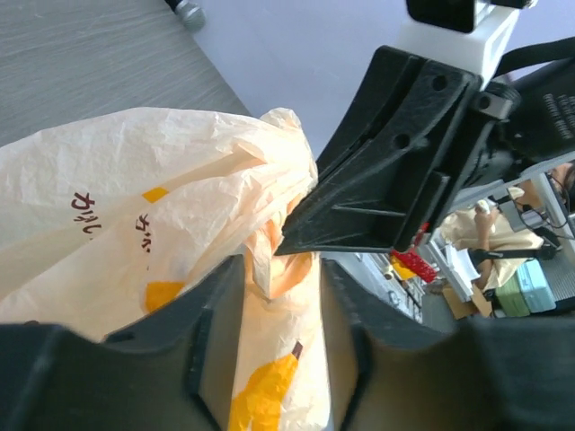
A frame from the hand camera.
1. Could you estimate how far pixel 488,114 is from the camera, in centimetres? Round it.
19 centimetres, roughly.
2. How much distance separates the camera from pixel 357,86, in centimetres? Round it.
Depth: 70 centimetres.
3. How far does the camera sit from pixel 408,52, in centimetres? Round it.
That's 20 centimetres.
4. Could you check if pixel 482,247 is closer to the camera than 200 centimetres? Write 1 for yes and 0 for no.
1
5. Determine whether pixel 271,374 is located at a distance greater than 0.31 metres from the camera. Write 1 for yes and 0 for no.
0
